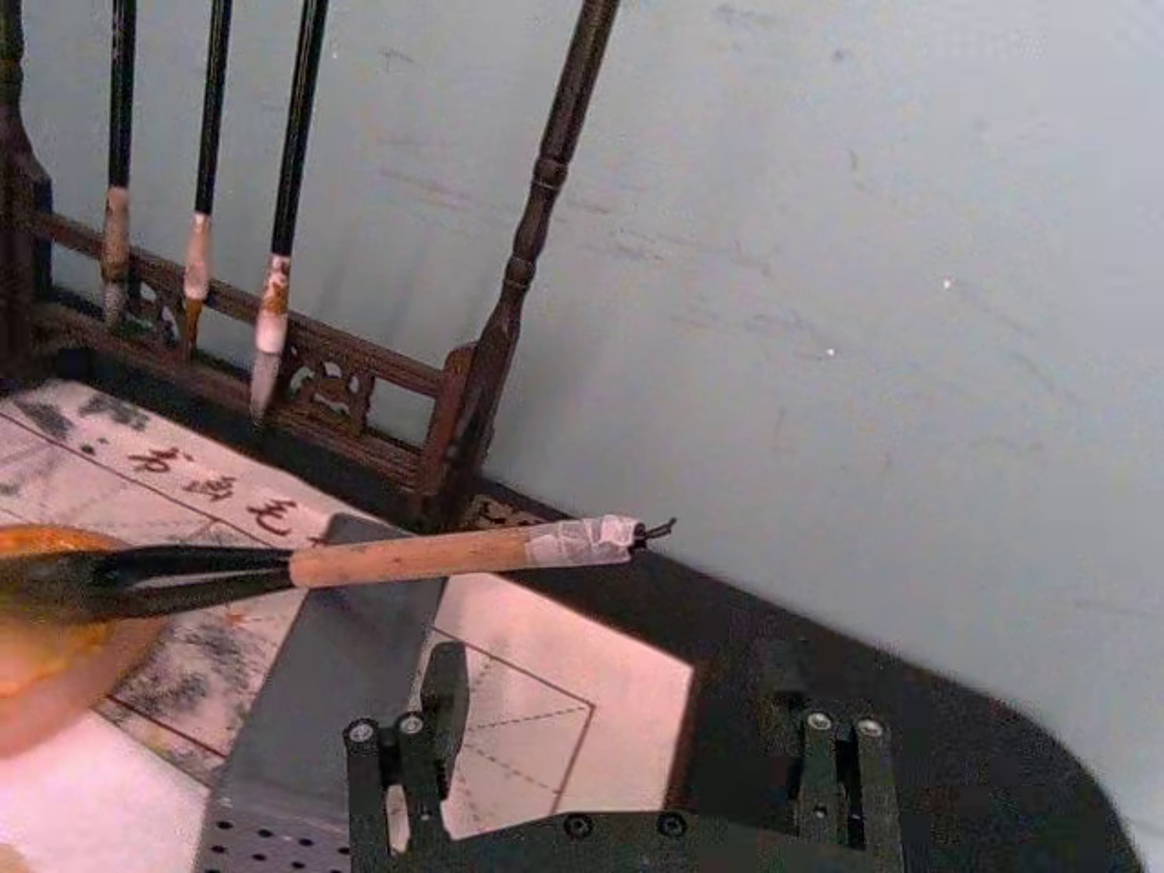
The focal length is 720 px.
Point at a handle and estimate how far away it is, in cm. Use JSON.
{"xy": [588, 541], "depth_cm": 21.6}
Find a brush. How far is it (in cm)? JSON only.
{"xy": [62, 586], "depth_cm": 23.6}
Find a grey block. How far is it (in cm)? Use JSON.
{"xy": [350, 655], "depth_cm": 22.7}
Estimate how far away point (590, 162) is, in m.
0.382
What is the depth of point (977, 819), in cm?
32.9
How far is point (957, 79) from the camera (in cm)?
32.0
